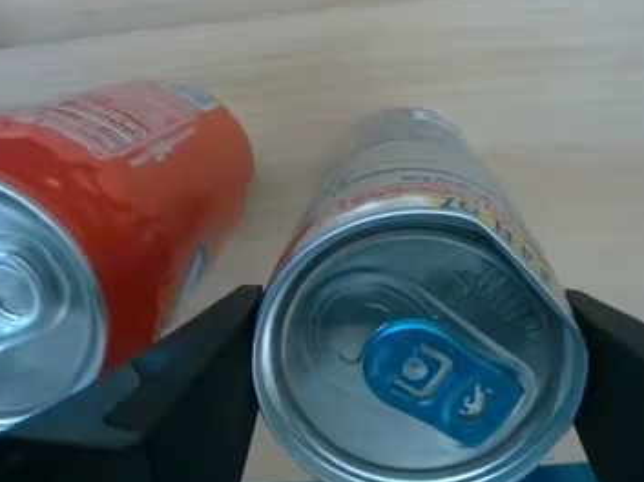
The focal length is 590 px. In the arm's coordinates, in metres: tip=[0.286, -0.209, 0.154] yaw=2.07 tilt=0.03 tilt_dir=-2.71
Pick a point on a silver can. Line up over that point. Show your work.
Silver can: pixel (420, 347)
Going straight down, the gripper lands at: (410, 313)
Offset right in the picture ≈ 0.001 m
Offset up in the picture ≈ 0.003 m
Picture right, in the arm's axes = (cos(yaw), sin(yaw)) = (cos(2.07), sin(2.07)) = (-0.479, 0.878)
Picture up, in the arm's axes = (-sin(yaw), cos(yaw)) = (-0.878, -0.479)
Move = offset right × picture right + offset up × picture up = 0.001 × (-0.479, 0.878) + 0.003 × (-0.878, -0.479) = (-0.003, -0.001) m
Goal = tip + move = (0.286, -0.209) + (-0.003, -0.001) = (0.283, -0.210) m
Length of the move = √((-0.003)² + (-0.001)²) = 0.003 m
Lined up already (within 0.02 m)? 0.003 < 0.02, so yes
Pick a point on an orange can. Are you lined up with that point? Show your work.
Orange can: pixel (4, 261)
Going straight down, the gripper lands at: (410, 313)
Offset right in the picture ≈ -0.071 m
Offset up in the picture ≈ 0.012 m
Picture right, in the arm's axes = (cos(yaw), sin(yaw)) = (cos(2.07), sin(2.07)) = (-0.479, 0.878)
Picture up, in the arm's axes = (-sin(yaw), cos(yaw)) = (-0.878, -0.479)
Move = offset right × picture right + offset up × picture up = -0.071 × (-0.479, 0.878) + 0.012 × (-0.878, -0.479) = (0.023, -0.068) m
Goal = tip + move = (0.286, -0.209) + (0.023, -0.068) = (0.309, -0.277) m
Length of the move = √(0.023² + (-0.068)²) = 0.072 m
Lined up (within 0.02 m)? 0.072 ≥ 0.02, so no
